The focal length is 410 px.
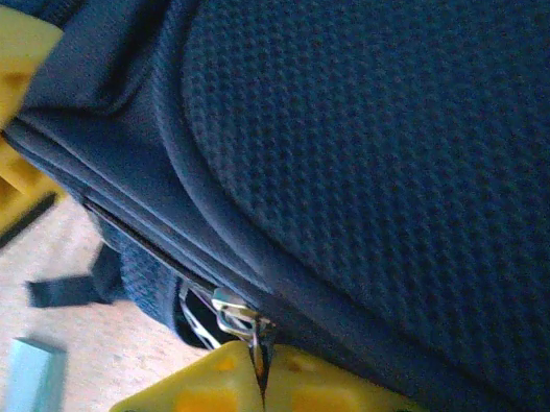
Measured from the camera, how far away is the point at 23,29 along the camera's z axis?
0.096 metres

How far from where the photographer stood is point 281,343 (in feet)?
0.285

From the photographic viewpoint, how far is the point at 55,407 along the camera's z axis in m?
0.313

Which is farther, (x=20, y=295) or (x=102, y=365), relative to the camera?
(x=20, y=295)

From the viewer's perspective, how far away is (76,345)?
313mm

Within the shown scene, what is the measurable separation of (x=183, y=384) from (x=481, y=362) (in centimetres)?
5.0

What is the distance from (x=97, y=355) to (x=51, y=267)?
10.7 cm

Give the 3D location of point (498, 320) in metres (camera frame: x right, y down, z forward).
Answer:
(0.037, 0.019, 0.068)

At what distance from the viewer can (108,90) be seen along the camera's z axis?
0.100m

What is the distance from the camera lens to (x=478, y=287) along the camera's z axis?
70mm

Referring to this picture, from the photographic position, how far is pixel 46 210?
121 millimetres

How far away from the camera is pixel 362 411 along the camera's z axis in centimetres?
6.4

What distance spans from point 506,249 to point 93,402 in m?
0.311

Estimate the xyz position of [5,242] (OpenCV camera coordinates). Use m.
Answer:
(-0.080, 0.011, 0.117)

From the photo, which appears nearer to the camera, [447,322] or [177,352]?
[447,322]

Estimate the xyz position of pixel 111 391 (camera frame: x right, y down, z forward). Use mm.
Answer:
(-116, 131, 280)

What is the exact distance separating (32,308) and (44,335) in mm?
35

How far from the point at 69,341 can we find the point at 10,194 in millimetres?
258

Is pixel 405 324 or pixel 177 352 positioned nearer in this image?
pixel 405 324

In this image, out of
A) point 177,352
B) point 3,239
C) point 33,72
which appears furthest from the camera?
point 177,352

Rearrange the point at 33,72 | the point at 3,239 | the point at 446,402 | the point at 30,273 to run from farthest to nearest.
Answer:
the point at 30,273
the point at 3,239
the point at 33,72
the point at 446,402

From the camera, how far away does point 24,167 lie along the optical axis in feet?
0.348
